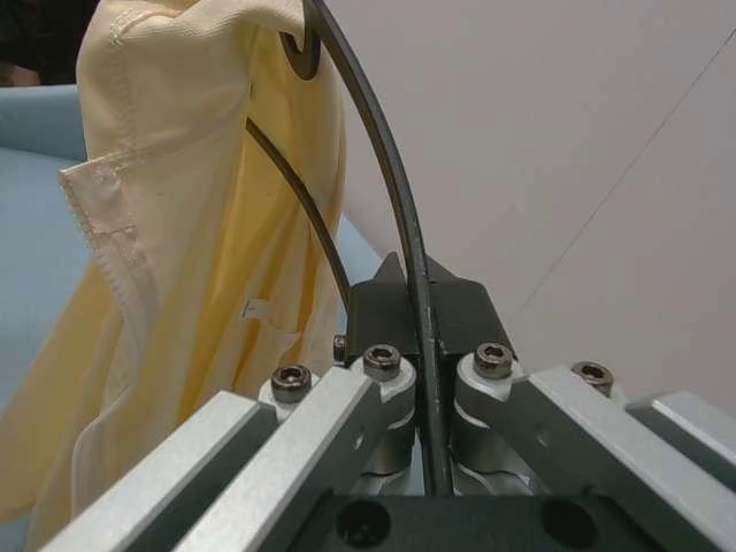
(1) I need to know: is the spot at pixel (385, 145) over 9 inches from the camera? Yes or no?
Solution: No.
